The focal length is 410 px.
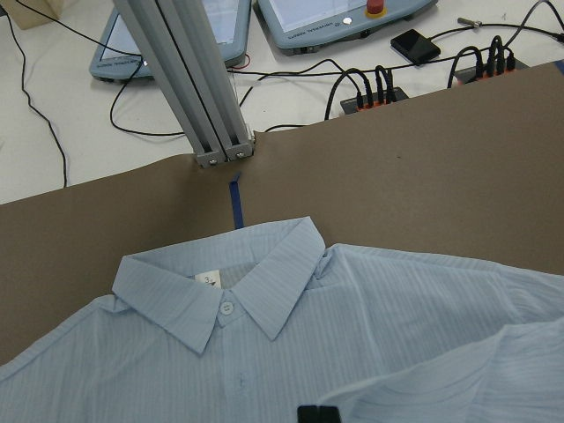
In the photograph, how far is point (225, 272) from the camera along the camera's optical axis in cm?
40.8

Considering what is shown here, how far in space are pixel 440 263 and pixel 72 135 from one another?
2.100ft

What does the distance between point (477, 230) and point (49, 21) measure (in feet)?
3.275

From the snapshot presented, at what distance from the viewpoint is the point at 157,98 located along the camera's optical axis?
725 mm

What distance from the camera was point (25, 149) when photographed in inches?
28.13

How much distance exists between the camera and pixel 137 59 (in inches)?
29.00

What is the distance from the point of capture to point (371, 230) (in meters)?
0.405

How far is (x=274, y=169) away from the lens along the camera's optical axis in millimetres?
464

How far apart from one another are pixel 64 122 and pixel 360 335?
2.155 ft

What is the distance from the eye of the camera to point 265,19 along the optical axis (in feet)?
2.449

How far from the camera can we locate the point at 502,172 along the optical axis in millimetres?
414

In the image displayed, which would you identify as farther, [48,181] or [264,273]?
[48,181]

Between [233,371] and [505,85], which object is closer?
[233,371]

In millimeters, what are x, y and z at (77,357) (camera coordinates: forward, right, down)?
(387, -195, 140)

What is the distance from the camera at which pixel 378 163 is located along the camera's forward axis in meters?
0.445

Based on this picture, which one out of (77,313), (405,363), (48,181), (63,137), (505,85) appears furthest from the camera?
(63,137)

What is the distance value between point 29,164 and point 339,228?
0.572m

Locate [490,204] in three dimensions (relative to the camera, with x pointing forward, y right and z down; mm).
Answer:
(398, 203, -6)

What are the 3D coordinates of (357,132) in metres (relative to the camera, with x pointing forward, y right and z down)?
(0.472, 0.086, -0.090)

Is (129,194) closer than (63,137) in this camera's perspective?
Yes

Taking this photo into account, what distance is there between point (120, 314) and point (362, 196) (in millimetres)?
272

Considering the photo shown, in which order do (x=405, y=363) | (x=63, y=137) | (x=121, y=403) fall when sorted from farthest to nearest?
(x=63, y=137), (x=121, y=403), (x=405, y=363)

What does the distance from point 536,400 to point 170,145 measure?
57.1cm
